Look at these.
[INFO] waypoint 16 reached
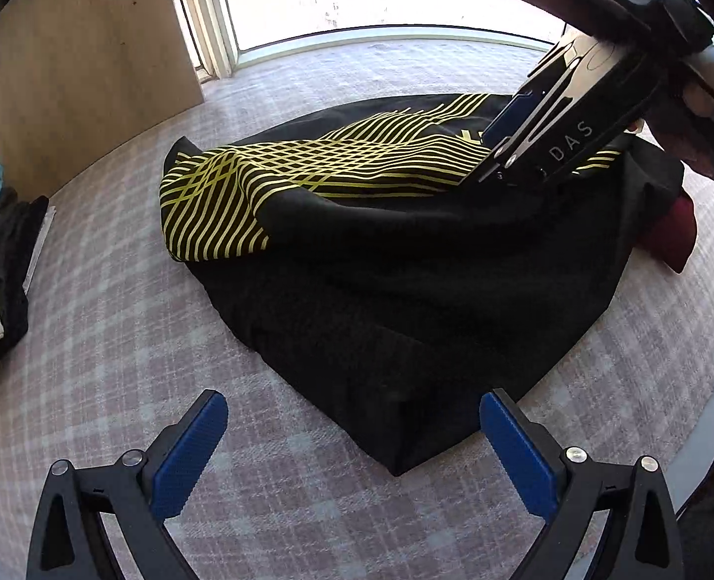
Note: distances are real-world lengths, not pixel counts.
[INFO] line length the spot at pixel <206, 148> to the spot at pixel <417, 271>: 23.8 centimetres
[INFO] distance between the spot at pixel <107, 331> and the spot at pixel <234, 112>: 26.3 centimetres
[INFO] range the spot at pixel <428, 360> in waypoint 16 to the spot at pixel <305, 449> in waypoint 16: 7.6 centimetres
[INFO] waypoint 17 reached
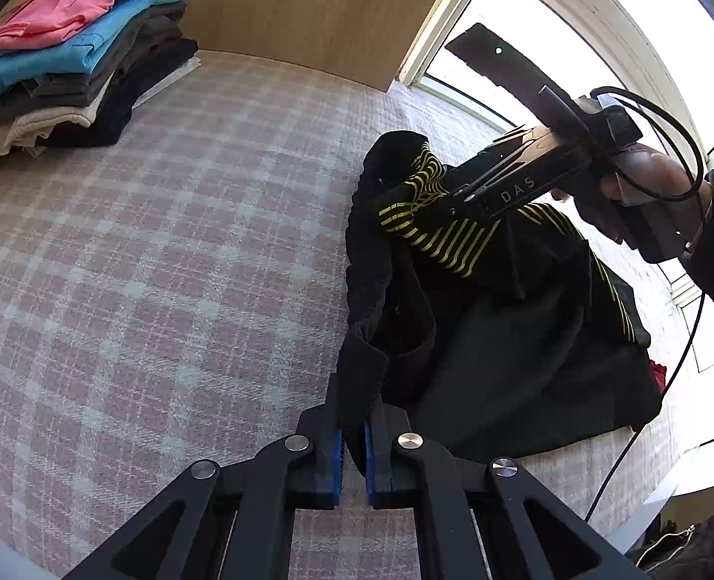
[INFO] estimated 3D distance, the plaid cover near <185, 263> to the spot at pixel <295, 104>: 21.4 centimetres
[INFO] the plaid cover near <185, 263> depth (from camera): 15.2 centimetres
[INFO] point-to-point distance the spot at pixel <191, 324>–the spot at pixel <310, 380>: 6.7 centimetres
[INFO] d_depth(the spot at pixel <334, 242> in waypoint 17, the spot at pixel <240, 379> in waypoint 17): 6.0 centimetres
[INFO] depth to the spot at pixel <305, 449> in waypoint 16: 13.4 centimetres
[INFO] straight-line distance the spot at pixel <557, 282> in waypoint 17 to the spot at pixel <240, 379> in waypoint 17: 25.6 centimetres
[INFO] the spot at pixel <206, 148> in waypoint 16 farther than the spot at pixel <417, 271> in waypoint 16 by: 8.0 centimetres
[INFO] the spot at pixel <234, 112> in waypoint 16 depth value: 28.4 centimetres
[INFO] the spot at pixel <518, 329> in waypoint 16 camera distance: 15.6 centimetres
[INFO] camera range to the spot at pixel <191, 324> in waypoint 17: 13.9 centimetres
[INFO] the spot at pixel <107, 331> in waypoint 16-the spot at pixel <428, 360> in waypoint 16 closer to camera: the spot at pixel <428, 360> in waypoint 16
